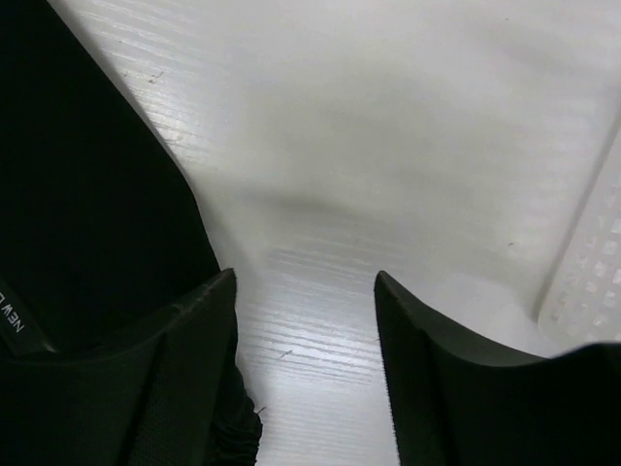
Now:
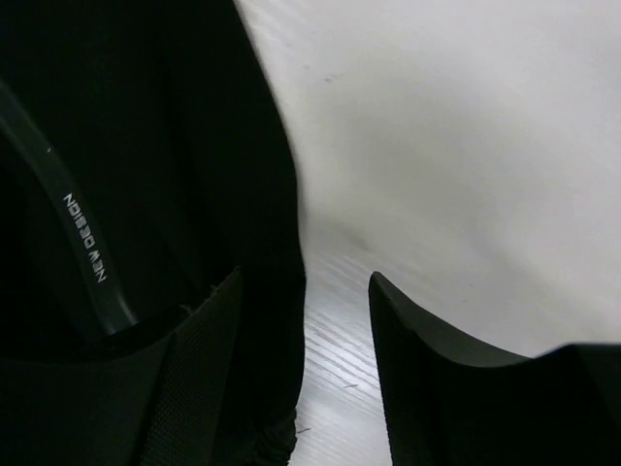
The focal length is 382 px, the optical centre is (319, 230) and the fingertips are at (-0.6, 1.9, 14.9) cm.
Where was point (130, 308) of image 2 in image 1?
[54, 347]
